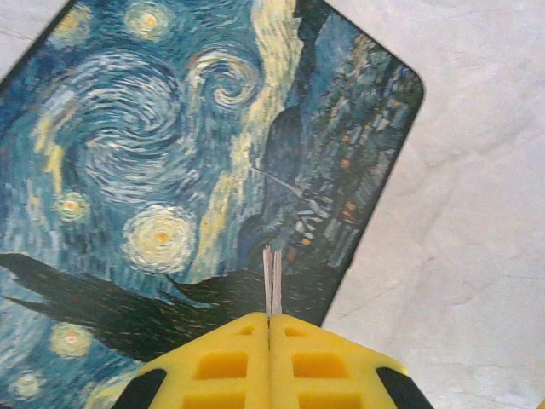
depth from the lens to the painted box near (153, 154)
15.5 centimeters
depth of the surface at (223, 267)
15.9 centimeters
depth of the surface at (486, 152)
32.7 centimeters
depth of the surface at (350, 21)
19.4 centimeters
